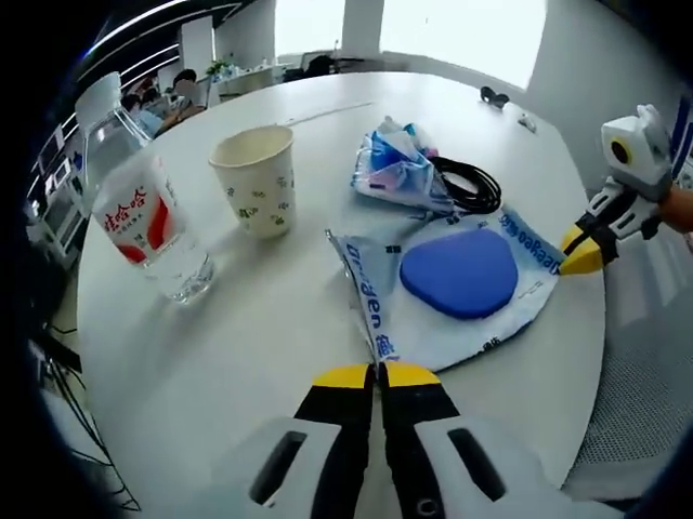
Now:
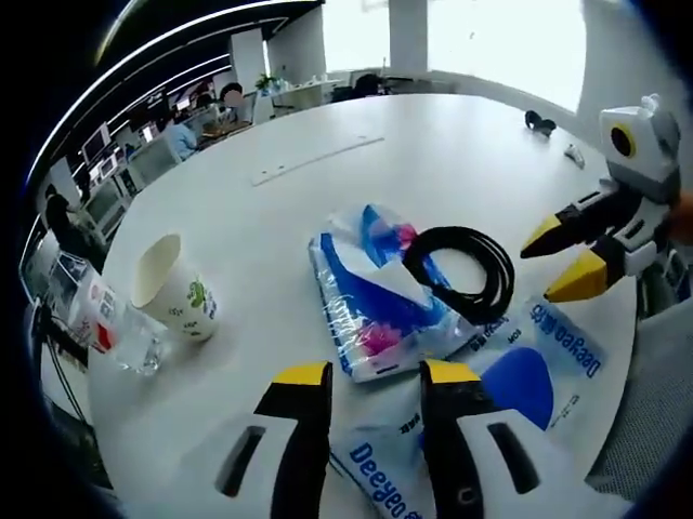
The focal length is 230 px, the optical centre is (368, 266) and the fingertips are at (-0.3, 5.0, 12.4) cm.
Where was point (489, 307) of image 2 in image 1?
[481, 204]
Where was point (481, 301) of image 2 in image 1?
[474, 199]
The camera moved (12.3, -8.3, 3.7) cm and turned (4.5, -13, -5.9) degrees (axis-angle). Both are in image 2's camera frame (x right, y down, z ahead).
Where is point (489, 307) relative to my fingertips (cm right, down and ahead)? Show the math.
In image 1: (481, 204)
Lens distortion: too large to triangulate
Depth ≈ 17.1 cm
Right of the camera ≈ 10.1 cm
Down from the camera ≈ 3.4 cm
From the fingertips = (right, down, depth) − fingertips = (10.1, 3.4, 17.1) − (-0.3, 5.0, 12.4) = (10.4, -1.6, 4.7) cm
Between the fingers? no
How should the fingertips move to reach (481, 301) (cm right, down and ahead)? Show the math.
In image 1: (474, 199)
Lens distortion: too large to triangulate
Depth ≈ 17.5 cm
Right of the camera ≈ 9.5 cm
Down from the camera ≈ 2.9 cm
From the fingertips = (right, down, depth) − fingertips = (9.5, 2.9, 17.5) − (-0.3, 5.0, 12.4) = (9.8, -2.1, 5.1) cm
Between the fingers? no
